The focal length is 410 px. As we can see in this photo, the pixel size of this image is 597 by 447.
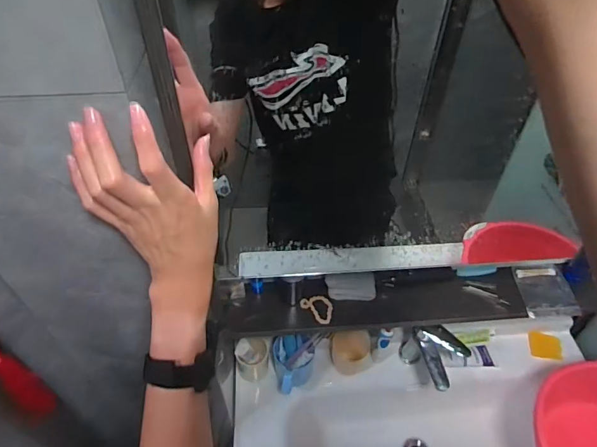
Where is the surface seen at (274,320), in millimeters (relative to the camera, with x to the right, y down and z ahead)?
(-45, 178, 779)

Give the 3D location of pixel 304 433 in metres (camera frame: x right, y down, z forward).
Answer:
(0.013, 0.451, 0.918)

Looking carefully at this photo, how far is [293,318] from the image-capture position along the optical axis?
2.582ft

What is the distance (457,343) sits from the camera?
83.3cm

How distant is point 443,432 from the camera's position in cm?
94.8

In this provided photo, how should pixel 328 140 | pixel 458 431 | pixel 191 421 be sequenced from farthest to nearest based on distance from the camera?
pixel 458 431 > pixel 328 140 > pixel 191 421

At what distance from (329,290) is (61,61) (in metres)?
0.567

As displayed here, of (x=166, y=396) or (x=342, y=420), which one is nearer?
(x=166, y=396)

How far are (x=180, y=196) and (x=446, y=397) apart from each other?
2.805ft

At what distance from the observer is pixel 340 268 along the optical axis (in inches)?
23.39

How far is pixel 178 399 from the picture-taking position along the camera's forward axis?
1.280ft

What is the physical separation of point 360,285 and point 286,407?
0.353 meters

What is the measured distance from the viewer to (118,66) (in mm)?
287

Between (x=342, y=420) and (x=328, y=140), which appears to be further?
(x=342, y=420)

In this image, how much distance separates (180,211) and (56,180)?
10.8 centimetres

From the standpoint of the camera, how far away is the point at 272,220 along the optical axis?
3.821 feet

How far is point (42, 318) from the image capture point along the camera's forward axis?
48.5 cm

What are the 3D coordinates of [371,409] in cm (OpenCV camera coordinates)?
(16.4, 41.9, 95.9)

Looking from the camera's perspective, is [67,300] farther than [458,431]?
No

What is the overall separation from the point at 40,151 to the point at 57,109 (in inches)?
1.84

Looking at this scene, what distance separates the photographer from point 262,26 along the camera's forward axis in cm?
79.3

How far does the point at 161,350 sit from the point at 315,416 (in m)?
0.643

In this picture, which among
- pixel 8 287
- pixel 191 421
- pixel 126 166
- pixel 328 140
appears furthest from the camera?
pixel 328 140
